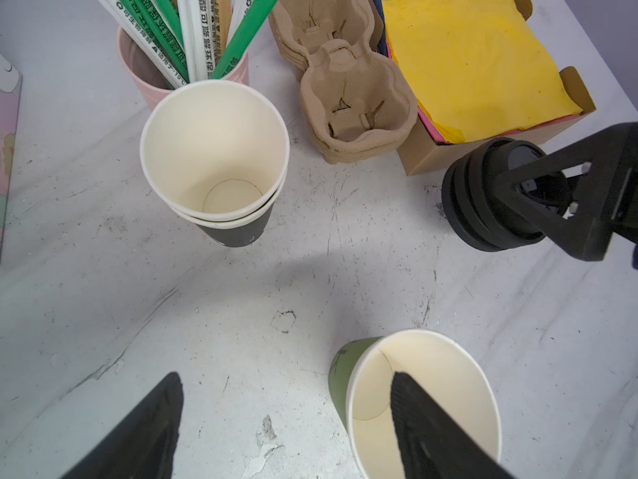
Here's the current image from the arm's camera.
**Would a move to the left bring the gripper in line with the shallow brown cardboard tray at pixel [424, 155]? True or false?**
false

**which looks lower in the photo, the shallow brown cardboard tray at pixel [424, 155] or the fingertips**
In the photo, the fingertips appear lower than the shallow brown cardboard tray at pixel [424, 155].

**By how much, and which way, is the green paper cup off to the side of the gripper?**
It comes to 10.4cm to the right.

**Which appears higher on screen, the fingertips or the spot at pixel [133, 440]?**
In the photo, the fingertips appear higher than the spot at pixel [133, 440].

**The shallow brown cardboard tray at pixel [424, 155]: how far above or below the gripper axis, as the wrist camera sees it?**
Should be 3.1cm up.

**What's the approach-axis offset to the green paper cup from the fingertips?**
5.5cm along the approach axis.

